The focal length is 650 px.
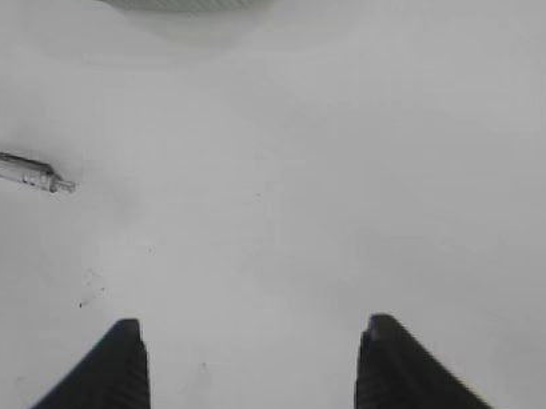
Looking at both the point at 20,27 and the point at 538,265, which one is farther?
the point at 20,27

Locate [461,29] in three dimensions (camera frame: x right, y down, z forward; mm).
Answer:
(108, -100, 380)

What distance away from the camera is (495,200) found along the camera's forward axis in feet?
1.232

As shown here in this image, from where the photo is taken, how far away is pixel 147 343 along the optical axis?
40.0 centimetres

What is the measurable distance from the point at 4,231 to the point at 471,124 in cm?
29.3

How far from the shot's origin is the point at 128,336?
4.31 inches

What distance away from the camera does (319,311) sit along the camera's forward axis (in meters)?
0.386

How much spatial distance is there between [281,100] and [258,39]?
0.132 ft

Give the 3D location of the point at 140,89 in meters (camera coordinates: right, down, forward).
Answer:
(-0.082, -0.071, 0.405)

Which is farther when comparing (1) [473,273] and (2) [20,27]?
(2) [20,27]

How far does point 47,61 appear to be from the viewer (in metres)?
0.414

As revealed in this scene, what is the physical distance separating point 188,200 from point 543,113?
0.210 metres

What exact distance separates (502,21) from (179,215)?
0.219 meters

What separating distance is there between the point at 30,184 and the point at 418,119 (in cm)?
24.1

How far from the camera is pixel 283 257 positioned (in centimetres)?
39.0

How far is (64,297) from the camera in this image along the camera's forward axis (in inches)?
16.05

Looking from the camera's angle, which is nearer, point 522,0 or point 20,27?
point 522,0

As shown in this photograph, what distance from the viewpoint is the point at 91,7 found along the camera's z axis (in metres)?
0.412

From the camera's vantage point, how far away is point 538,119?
374mm

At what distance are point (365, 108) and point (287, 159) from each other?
0.178ft

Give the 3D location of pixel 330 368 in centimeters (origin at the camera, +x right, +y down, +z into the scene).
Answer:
(3.3, 9.6, 38.4)
